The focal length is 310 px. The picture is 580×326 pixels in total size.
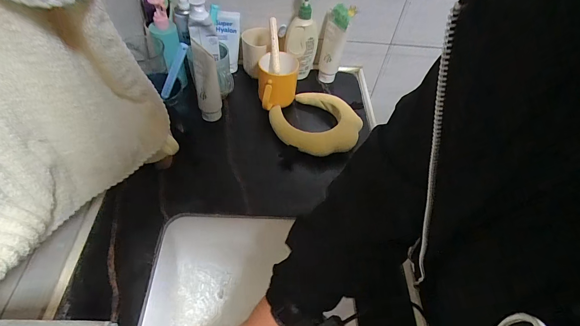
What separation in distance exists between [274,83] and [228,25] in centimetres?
18.1

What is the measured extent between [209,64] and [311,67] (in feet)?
0.953

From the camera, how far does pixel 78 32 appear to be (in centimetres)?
30.9

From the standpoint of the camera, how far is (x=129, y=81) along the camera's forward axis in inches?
15.41

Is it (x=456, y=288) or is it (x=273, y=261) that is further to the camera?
(x=273, y=261)

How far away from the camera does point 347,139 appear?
2.011ft

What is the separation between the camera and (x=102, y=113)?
0.367m

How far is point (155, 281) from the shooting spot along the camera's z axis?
53.2 cm

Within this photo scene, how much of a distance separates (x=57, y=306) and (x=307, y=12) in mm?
673

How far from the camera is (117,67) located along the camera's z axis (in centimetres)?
36.2

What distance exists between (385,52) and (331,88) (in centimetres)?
15.8

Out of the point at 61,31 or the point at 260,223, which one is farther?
the point at 260,223

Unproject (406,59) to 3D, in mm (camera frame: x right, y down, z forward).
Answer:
(296, -264, 784)

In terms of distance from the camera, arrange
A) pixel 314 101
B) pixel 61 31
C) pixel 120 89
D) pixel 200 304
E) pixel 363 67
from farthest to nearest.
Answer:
pixel 363 67
pixel 314 101
pixel 200 304
pixel 120 89
pixel 61 31

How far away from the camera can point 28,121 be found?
327 millimetres

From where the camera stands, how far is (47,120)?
33.8cm

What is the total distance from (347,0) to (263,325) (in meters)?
0.639

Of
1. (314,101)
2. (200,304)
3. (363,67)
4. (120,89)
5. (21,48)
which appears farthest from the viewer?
(363,67)

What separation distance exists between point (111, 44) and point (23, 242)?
0.717ft

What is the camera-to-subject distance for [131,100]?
422 mm

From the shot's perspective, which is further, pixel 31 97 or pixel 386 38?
pixel 386 38

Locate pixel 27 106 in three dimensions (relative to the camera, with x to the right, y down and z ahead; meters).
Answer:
(-0.272, -0.059, 0.320)

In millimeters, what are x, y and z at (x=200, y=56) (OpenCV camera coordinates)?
(-162, -191, 556)
